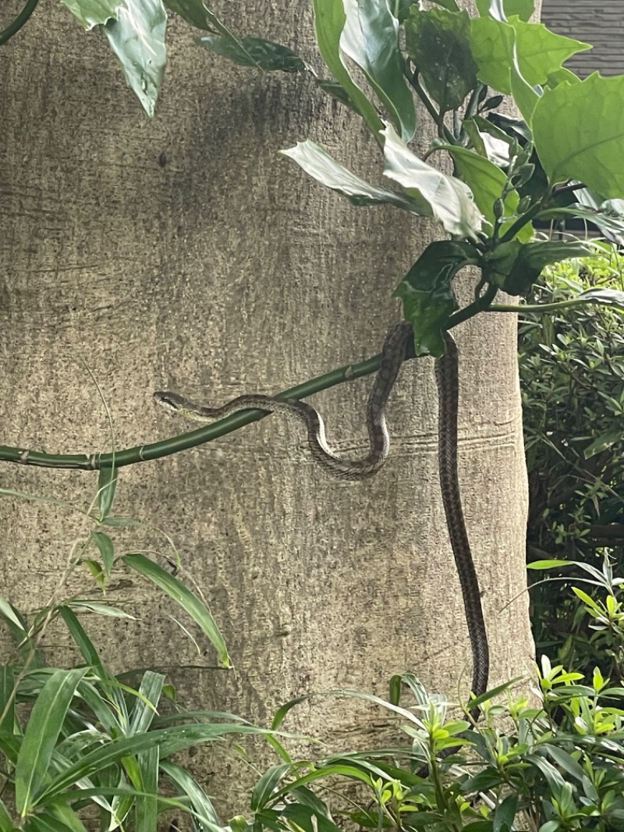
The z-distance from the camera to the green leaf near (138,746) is 117.4 centimeters.
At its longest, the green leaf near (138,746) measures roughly 23.0 centimeters.
